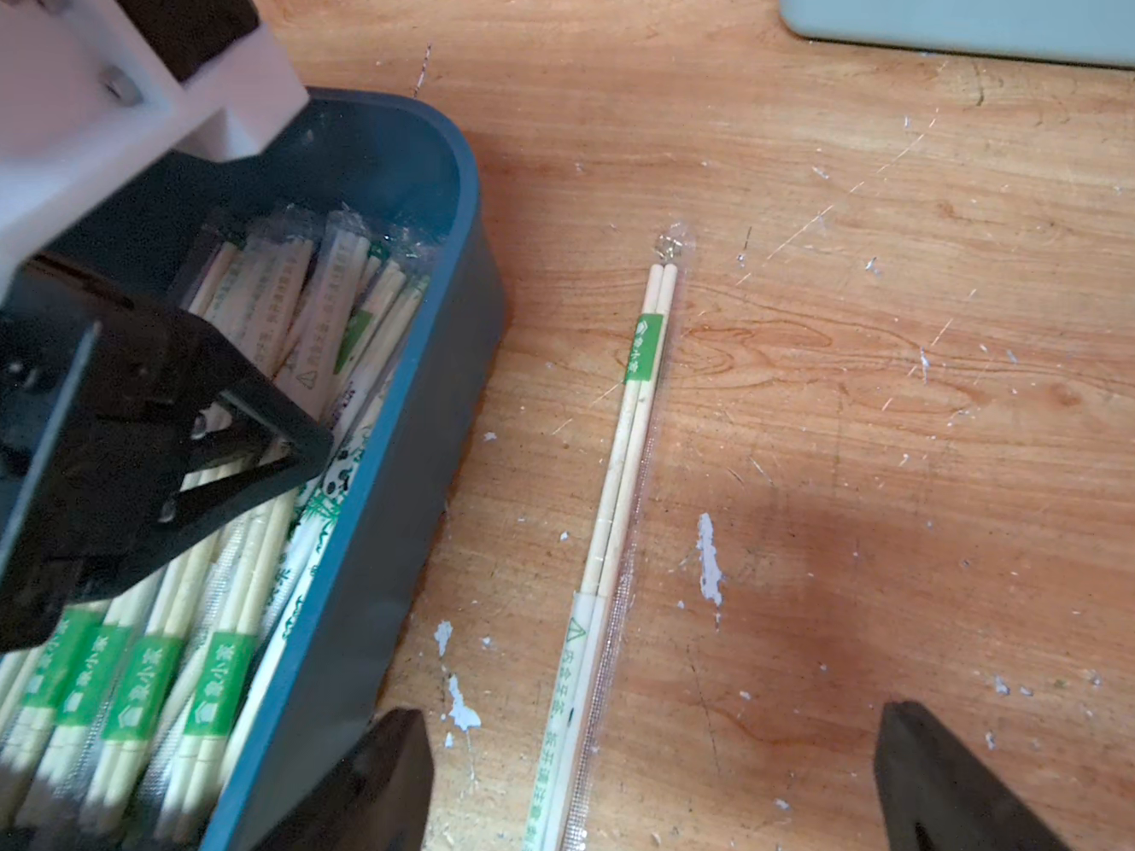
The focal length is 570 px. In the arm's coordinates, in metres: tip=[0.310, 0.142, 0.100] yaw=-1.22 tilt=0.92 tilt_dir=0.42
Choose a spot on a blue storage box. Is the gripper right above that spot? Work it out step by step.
Blue storage box: pixel (376, 153)
Where the gripper would land: (683, 726)
Offset right in the picture ≈ -0.110 m
Offset up in the picture ≈ 0.177 m
Picture right, in the arm's axes = (cos(yaw), sin(yaw)) = (cos(-1.22), sin(-1.22)) = (0.344, -0.939)
Picture up, in the arm's axes = (-sin(yaw), cos(yaw)) = (0.939, 0.344)
Move = offset right * picture right + offset up * picture up = -0.110 * (0.344, -0.939) + 0.177 * (0.939, 0.344) = (0.128, 0.164) m
New position = tip + move = (0.310, 0.142) + (0.128, 0.164) = (0.438, 0.306) m
Length of the move = sqrt(0.128^2 + 0.164^2) = 0.208 m
Lined up (within 0.02 m)? 0.208 >= 0.02, so no
